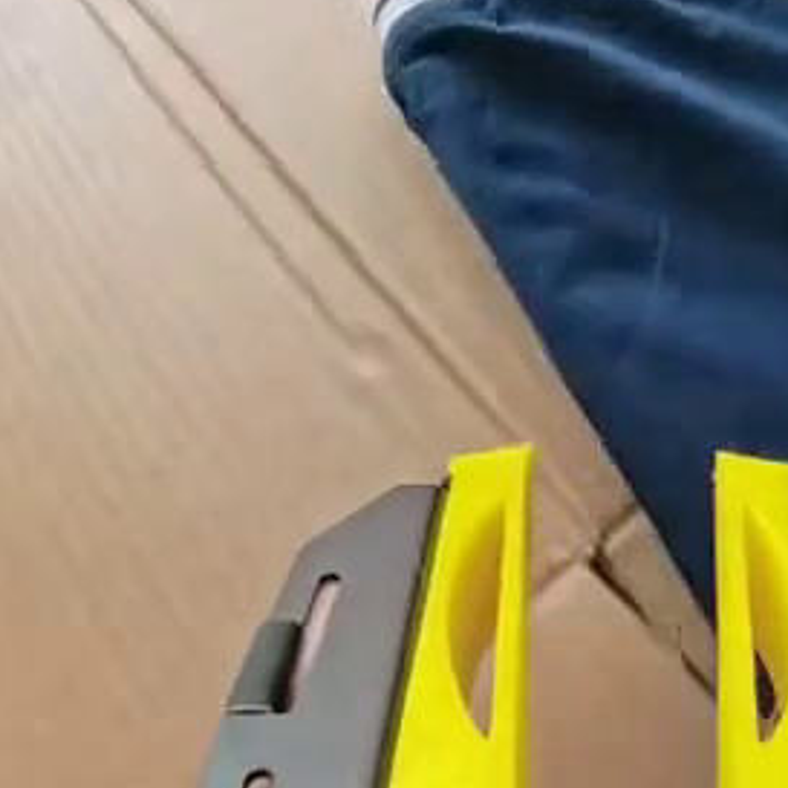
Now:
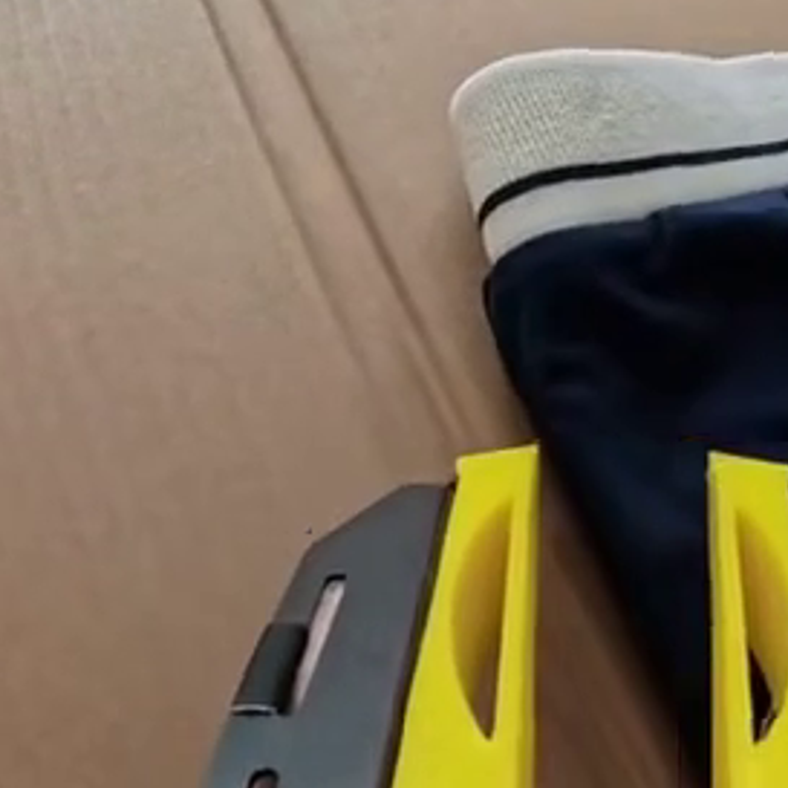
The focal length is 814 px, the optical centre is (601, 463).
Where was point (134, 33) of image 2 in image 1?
[96, 105]
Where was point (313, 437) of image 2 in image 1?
[272, 315]
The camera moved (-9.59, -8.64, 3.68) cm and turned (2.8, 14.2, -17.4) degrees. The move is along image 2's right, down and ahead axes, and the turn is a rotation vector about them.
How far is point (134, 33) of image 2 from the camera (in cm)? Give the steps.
Same point in image 1: (96, 105)
Lens distortion: too large to triangulate
Depth ≈ 26.1 cm
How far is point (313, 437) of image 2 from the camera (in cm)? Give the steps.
Same point in image 1: (272, 315)
Lens distortion: too large to triangulate
Depth ≈ 24.1 cm
